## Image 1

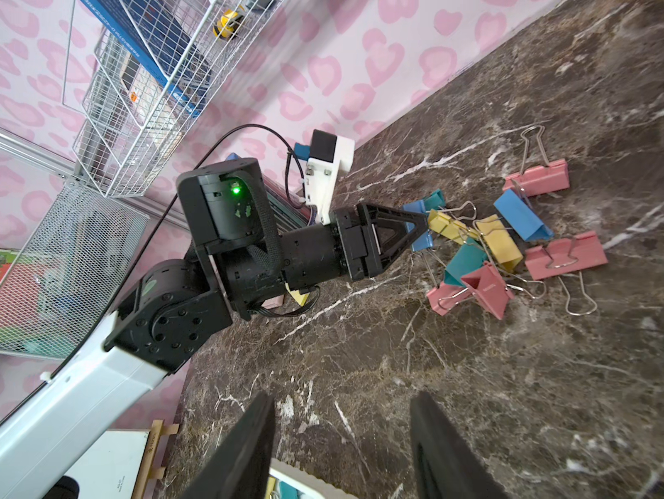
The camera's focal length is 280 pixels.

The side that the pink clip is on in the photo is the right.
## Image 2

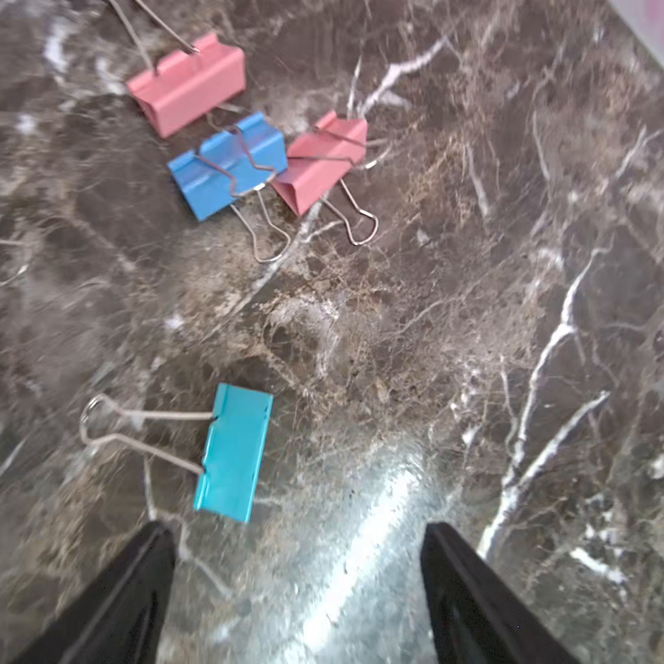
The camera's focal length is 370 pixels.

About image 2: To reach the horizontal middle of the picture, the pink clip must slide right.
